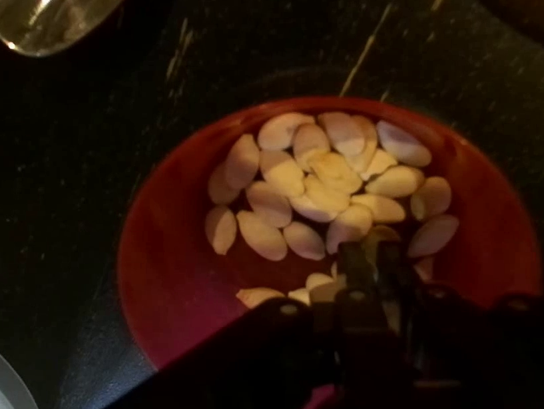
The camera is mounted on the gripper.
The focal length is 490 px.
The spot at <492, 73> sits 15.2 cm from the camera.
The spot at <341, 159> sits 15.7 cm from the camera.
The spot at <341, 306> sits 12.2 cm from the camera.
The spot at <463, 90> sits 15.5 cm from the camera.
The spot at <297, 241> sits 17.0 cm from the camera.
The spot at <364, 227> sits 16.2 cm from the camera.
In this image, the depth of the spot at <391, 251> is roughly 15.7 cm.
